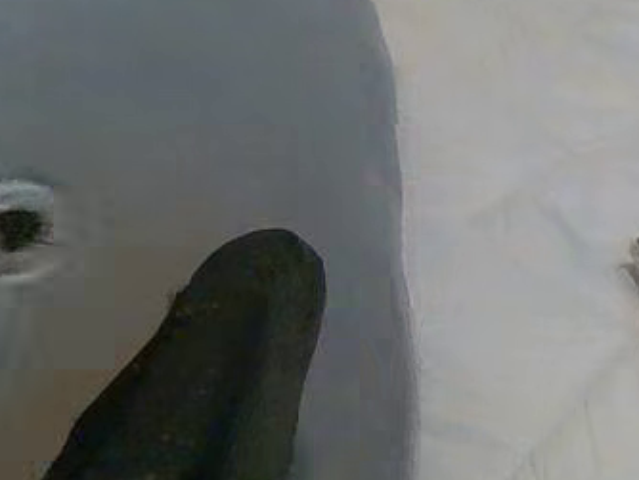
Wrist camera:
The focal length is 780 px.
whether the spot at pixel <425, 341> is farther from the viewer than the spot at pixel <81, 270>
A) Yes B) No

A

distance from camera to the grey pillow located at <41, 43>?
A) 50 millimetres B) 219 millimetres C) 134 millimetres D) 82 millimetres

C

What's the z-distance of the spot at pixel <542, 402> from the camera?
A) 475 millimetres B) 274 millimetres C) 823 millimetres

B

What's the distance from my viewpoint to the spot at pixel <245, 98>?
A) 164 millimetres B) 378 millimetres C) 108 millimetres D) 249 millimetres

A

